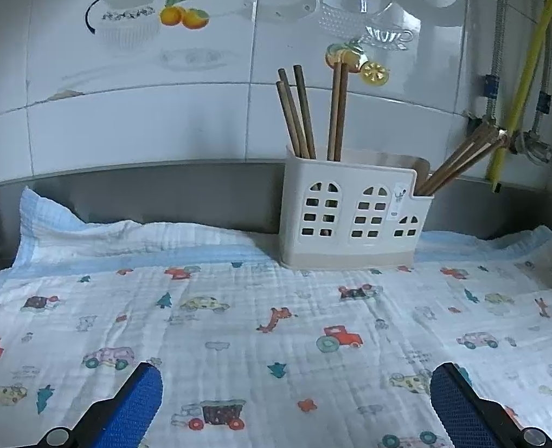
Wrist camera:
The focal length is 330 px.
The surface at [463, 125] and the surface at [334, 25] are 10.8 inches apart.
The distance of the surface at [231, 93] from the surface at [95, 239] is about 10.5 inches.
Given the surface at [463, 125] and the surface at [95, 239], the farther one from the lens is the surface at [463, 125].
